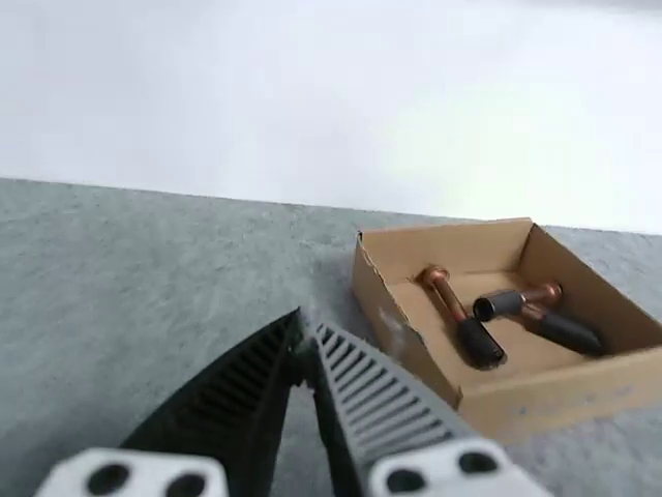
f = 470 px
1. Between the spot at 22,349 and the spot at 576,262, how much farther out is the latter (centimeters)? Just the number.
5.6
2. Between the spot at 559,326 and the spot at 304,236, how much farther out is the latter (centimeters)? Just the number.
10.3
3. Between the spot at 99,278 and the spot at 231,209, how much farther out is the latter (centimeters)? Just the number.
10.5
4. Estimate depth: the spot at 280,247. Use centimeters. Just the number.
40.5
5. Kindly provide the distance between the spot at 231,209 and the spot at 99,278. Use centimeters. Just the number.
14.2
